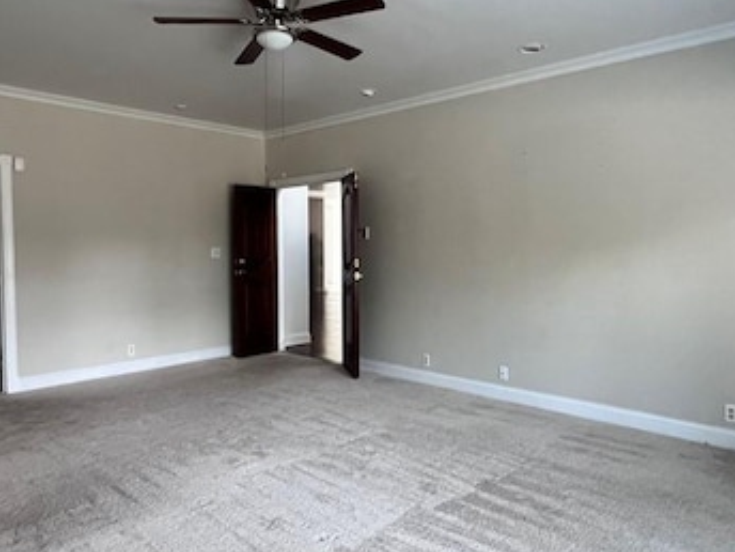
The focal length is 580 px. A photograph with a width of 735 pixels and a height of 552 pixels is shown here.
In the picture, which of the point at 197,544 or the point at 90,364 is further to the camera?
the point at 90,364

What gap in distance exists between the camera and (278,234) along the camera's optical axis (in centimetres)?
708

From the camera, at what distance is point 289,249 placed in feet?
24.8

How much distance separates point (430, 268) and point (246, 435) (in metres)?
2.38

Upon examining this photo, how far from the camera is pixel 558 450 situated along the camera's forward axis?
382cm

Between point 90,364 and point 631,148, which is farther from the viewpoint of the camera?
point 90,364

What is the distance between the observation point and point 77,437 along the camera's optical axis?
392 centimetres

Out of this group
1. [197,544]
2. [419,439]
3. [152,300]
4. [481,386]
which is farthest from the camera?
[152,300]

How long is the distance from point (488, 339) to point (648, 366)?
4.23 feet

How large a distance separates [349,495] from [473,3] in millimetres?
2811

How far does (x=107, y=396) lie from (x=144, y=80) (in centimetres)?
270

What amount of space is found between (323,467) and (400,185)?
3.07m

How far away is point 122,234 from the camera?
580 cm

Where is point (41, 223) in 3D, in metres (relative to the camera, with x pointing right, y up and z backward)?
(-3.01, 0.48, -5.21)

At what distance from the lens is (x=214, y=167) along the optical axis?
6.54 m

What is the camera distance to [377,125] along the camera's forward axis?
5.86 m

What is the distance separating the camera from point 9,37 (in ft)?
12.1

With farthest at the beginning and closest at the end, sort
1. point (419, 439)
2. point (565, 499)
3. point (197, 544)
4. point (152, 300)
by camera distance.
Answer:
1. point (152, 300)
2. point (419, 439)
3. point (565, 499)
4. point (197, 544)

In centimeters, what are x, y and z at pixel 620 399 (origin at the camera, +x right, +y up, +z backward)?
(184, -90, -437)

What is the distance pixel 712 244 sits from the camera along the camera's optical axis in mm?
3925

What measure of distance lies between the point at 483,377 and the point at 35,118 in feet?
15.3

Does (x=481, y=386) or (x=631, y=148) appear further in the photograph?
(x=481, y=386)

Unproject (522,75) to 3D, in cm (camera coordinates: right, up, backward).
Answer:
(123, 161, -473)
